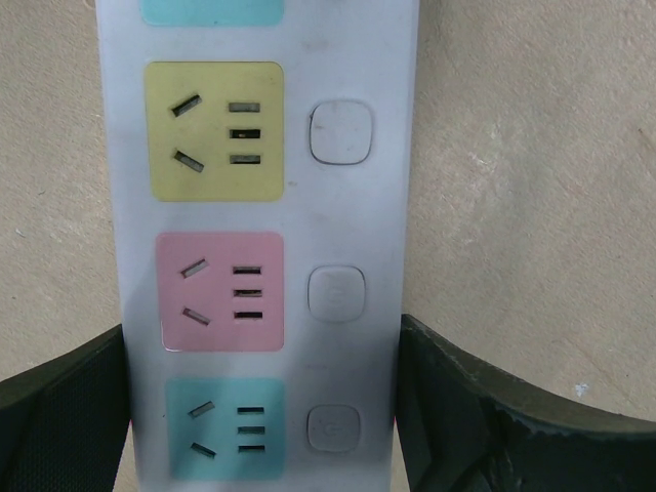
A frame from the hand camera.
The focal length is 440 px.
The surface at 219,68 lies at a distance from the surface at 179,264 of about 5 centimetres.
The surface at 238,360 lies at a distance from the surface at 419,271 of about 7 centimetres.
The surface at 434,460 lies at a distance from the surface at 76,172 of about 13 centimetres.
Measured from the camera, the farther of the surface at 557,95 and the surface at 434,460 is the surface at 557,95.
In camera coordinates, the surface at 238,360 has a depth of 12 centimetres.
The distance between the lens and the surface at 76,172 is 13 centimetres.
